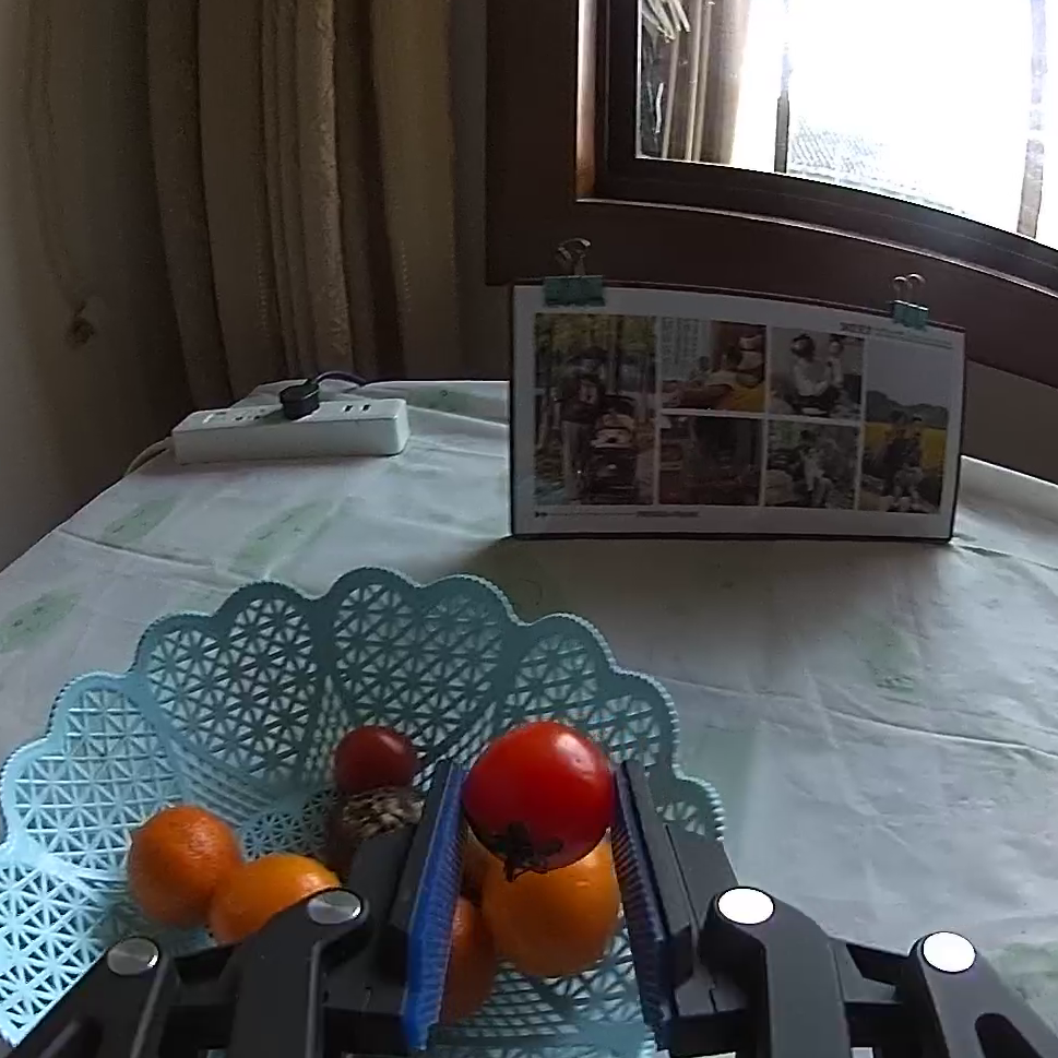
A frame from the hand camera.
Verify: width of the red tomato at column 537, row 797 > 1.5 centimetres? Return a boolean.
True
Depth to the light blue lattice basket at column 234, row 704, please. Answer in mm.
234
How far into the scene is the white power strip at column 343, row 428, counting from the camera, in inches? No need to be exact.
18
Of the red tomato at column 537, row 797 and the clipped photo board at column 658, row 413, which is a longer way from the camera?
clipped photo board
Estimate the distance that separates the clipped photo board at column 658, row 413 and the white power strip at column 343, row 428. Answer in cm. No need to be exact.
23
